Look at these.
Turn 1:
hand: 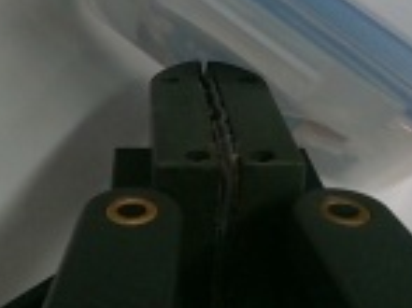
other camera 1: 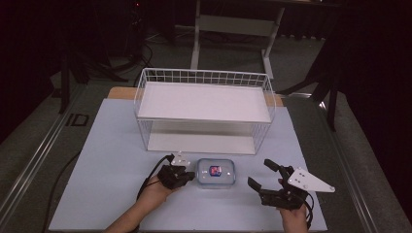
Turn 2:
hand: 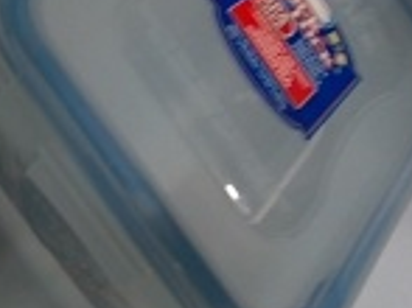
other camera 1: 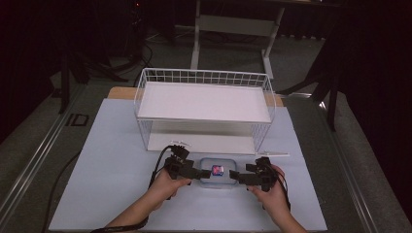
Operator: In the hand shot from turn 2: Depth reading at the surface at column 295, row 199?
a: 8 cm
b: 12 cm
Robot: b
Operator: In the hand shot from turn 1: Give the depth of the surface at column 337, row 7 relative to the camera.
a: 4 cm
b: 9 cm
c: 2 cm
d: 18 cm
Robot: b
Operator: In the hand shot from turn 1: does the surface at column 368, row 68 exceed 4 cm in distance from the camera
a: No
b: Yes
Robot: b
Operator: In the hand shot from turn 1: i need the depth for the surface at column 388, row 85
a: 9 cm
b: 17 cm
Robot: a
